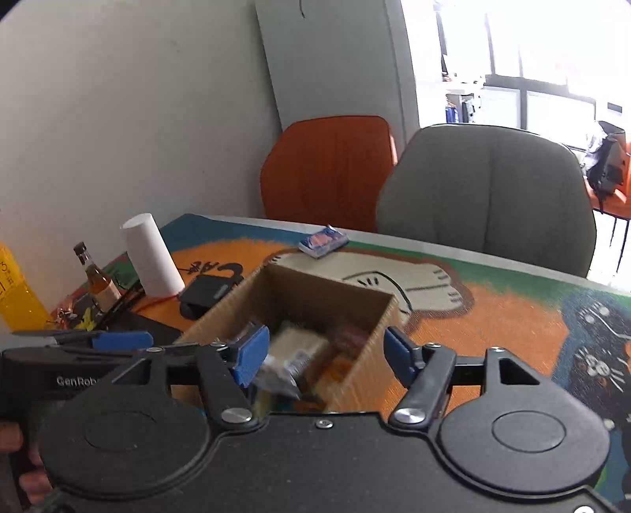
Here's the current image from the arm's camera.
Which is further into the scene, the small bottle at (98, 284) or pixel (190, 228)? pixel (190, 228)
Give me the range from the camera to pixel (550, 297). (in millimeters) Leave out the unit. 315
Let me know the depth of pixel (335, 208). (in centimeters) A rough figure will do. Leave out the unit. 90
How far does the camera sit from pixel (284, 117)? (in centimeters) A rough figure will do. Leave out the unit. 98
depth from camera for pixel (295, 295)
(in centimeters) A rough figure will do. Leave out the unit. 31
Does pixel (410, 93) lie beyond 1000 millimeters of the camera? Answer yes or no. No
